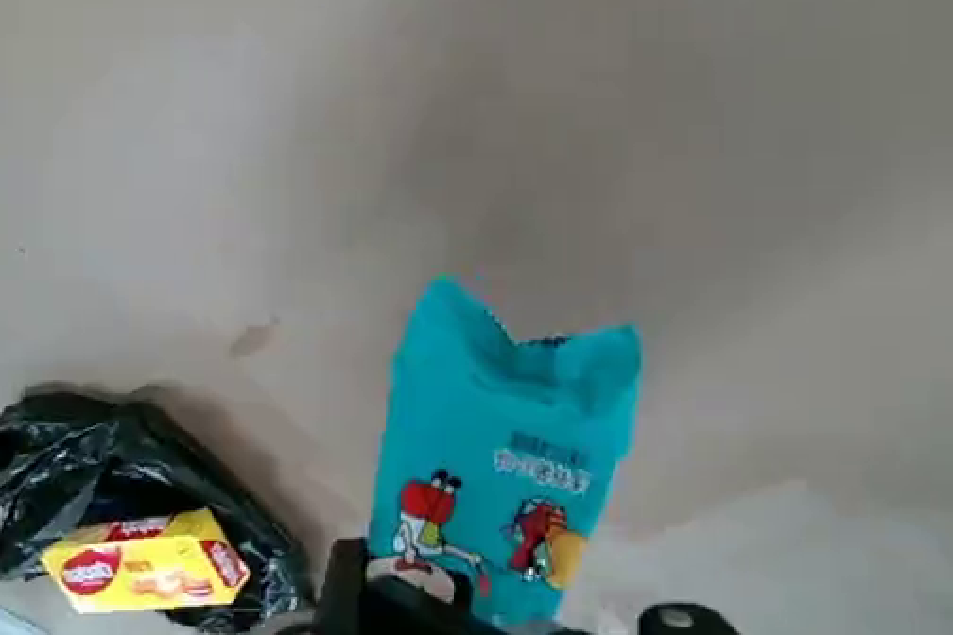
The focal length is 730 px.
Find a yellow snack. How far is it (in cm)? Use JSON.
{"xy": [154, 564], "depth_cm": 72.8}
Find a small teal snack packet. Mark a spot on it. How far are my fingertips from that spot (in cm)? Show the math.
Where the fingertips would meet: pixel (378, 569), depth ~ 15.6 cm
Small teal snack packet: pixel (505, 441), depth ~ 13.6 cm
Ahead = object depth - fingertip depth = 13.6 - 15.6 = -2.0 cm
Right of the fingertips ~ 2.5 cm
Down from the fingertips ~ -3.1 cm
Straight-line distance = sqrt(ahead**2 + right**2 + down**2) = sqrt((-2.0)**2 + 2.5**2 + (-3.1)**2) = 4.5 cm
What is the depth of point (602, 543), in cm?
68.6
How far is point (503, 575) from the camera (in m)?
0.137
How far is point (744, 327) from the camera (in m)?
0.504
